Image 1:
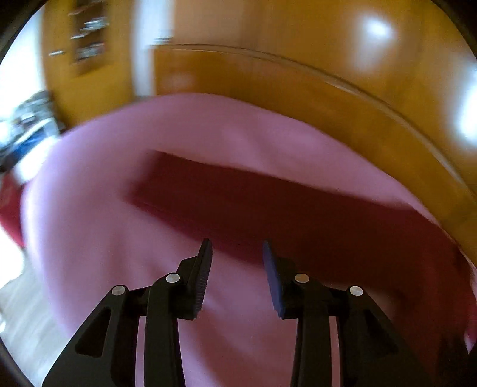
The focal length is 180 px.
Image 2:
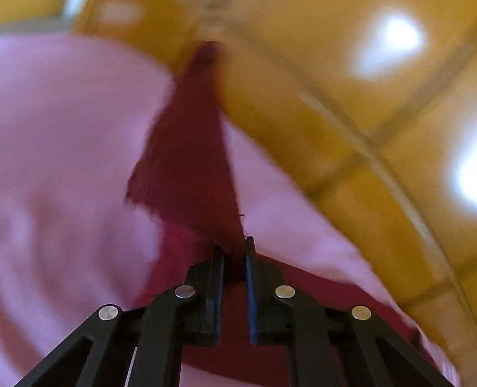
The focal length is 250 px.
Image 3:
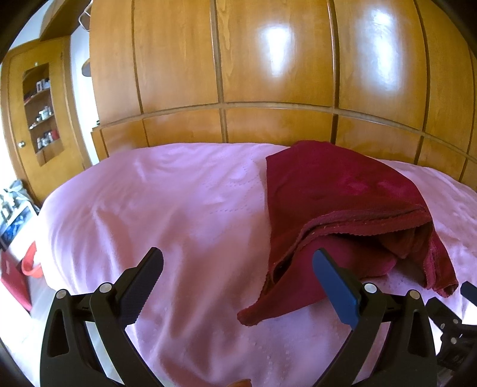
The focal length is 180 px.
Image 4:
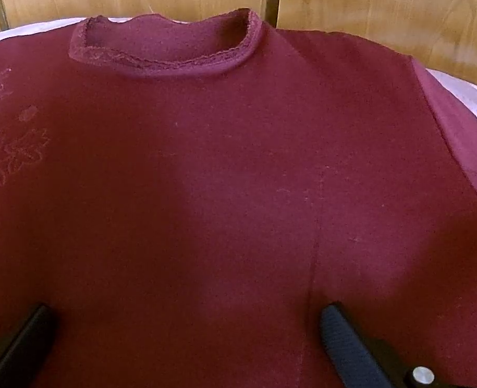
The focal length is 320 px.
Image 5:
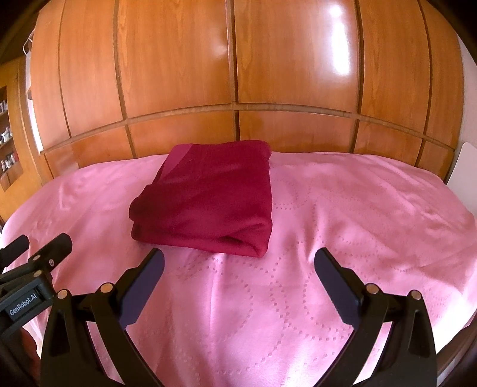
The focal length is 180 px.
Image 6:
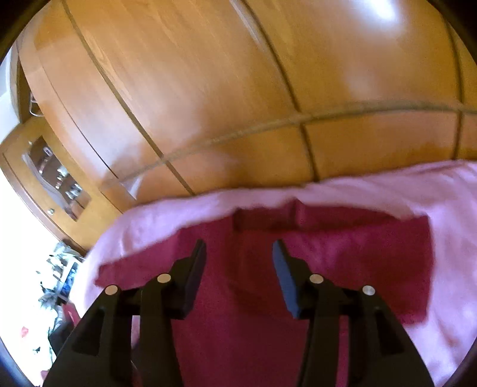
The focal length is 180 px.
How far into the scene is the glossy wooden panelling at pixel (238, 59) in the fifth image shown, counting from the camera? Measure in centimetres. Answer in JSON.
{"estimate_cm": 39.5}

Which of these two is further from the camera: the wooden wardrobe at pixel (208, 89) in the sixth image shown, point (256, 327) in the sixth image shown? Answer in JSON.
{"estimate": "wooden wardrobe at pixel (208, 89) in the sixth image shown"}

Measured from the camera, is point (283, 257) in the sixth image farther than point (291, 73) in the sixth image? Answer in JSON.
{"estimate": false}

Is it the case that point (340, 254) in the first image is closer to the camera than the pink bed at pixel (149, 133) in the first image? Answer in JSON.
{"estimate": true}

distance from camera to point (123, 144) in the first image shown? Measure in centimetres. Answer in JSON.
{"estimate_cm": 24.3}

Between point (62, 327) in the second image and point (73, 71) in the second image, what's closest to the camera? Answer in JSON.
{"estimate": "point (62, 327) in the second image"}

